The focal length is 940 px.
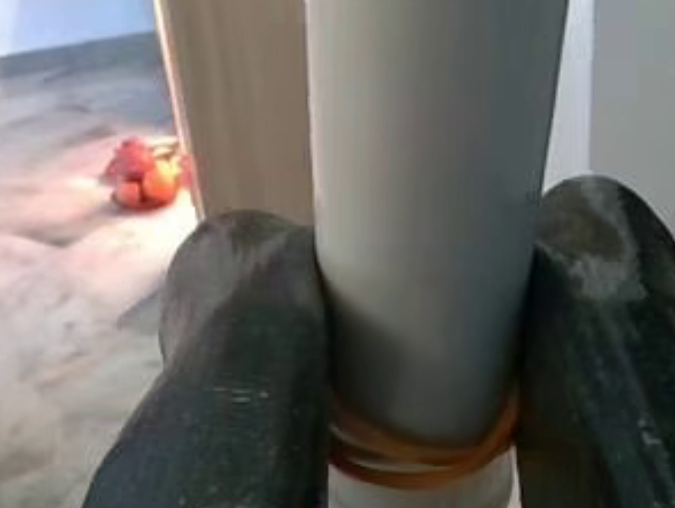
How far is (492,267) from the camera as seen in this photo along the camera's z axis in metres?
0.08

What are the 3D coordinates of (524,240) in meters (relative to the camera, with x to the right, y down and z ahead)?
(0.016, -0.001, 0.082)

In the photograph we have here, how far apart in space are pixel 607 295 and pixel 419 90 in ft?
0.08

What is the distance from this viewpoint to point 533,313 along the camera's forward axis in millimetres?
84

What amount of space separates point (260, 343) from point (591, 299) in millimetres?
27

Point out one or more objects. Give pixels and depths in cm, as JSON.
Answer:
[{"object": "white broom handle", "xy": [428, 90], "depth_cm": 7.0}]

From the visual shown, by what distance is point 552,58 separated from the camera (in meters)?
0.07

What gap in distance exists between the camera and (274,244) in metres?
0.09

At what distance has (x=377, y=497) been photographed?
3.74 inches

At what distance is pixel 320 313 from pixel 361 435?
0.052 ft

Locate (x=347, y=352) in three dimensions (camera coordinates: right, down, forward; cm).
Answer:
(0.1, 0.9, 8.7)

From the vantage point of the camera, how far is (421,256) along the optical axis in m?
0.08

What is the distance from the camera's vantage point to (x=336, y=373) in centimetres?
8.9

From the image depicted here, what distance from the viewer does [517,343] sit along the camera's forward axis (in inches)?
3.47
